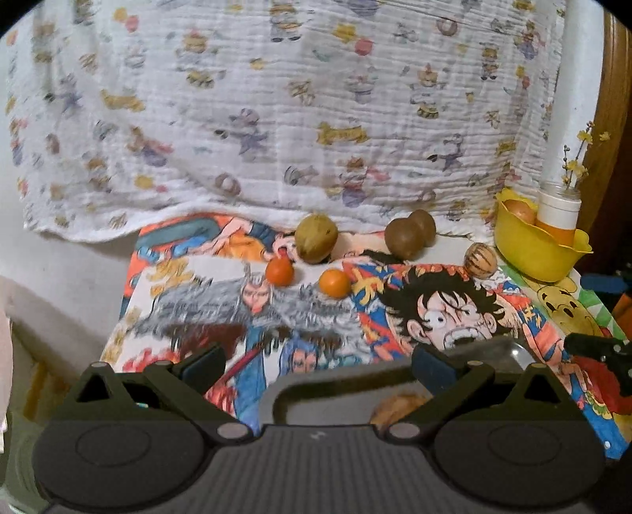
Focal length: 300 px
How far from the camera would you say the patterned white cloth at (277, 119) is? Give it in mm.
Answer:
337 millimetres
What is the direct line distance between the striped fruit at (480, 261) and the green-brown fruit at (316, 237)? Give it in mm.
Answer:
241 millimetres
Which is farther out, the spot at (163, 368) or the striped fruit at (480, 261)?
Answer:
The striped fruit at (480, 261)
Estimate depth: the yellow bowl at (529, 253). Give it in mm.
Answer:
388 millimetres
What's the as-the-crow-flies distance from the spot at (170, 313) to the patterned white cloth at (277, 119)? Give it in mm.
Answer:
268 millimetres
